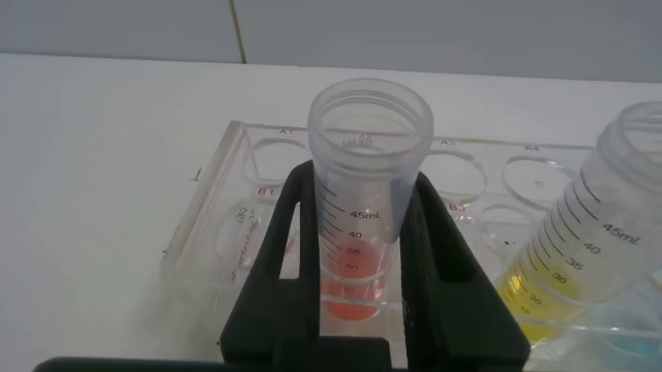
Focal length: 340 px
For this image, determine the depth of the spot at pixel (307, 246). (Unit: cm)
9.2 centimetres
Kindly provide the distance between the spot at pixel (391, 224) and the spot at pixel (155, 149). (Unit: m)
0.212 metres
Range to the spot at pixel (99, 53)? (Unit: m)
0.345 metres
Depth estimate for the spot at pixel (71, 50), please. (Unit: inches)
13.7 inches
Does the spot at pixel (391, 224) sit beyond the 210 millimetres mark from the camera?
nope
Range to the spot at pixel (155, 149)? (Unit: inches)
9.9 inches
